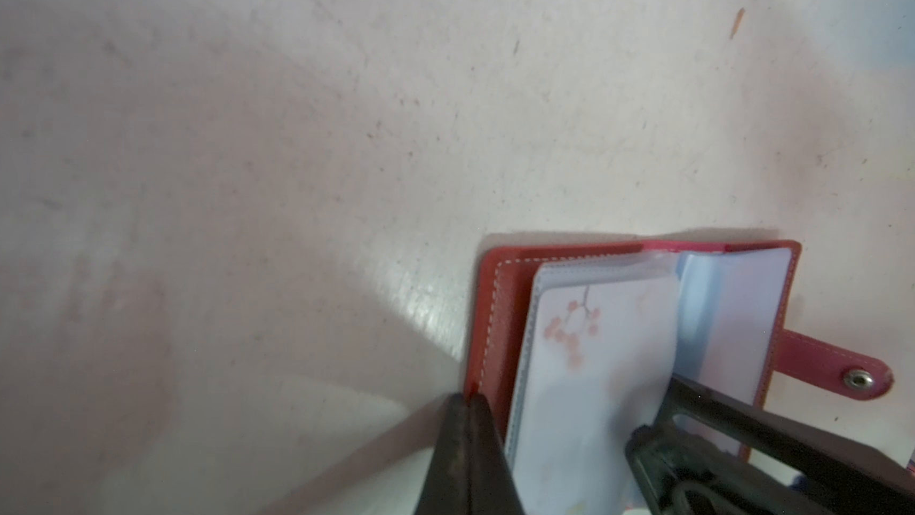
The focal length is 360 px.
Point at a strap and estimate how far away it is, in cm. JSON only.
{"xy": [832, 370], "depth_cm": 15.9}
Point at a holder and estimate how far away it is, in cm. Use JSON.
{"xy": [493, 308], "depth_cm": 9.1}
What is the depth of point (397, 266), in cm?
8.0
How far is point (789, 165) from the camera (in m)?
0.149
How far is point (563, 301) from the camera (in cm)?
9.1
